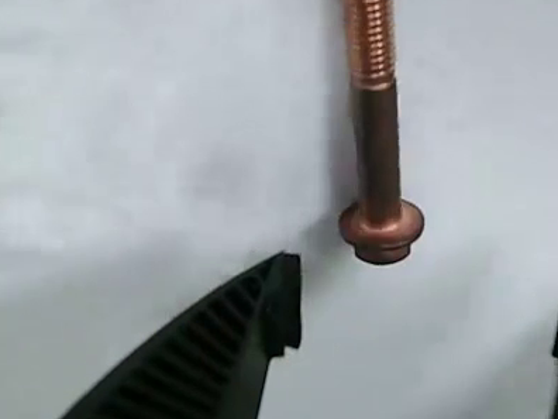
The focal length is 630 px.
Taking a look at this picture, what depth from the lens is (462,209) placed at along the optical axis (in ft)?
0.577

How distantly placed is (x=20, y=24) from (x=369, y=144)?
0.244ft

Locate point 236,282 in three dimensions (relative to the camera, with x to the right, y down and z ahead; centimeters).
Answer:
(-0.8, 1.4, 12.3)

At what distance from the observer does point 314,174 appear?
0.510 ft

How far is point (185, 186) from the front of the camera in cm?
14.8

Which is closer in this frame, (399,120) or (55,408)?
(399,120)

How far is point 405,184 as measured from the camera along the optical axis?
6.49 inches

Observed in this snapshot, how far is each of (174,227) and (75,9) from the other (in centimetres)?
5.5

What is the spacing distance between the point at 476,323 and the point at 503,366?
0.031 metres

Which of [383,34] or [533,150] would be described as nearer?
[383,34]

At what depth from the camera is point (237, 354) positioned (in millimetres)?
106

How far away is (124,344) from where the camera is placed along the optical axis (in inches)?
6.73

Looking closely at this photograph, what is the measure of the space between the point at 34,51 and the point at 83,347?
7.8 centimetres

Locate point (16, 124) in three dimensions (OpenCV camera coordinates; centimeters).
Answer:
(-5.1, -1.7, 13.0)

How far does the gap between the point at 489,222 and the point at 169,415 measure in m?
0.121

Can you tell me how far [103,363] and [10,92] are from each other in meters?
0.078

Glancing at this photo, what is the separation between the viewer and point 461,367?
0.721ft

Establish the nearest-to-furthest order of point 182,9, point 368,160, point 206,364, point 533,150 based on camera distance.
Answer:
point 206,364, point 182,9, point 368,160, point 533,150

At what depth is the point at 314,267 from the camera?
0.173 m

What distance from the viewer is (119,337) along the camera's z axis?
16.9 centimetres

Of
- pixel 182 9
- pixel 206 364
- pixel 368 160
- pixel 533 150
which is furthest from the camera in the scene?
pixel 533 150

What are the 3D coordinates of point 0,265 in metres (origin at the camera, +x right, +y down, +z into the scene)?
(-0.061, 0.012, 0.147)

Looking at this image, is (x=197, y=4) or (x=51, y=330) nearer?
(x=197, y=4)
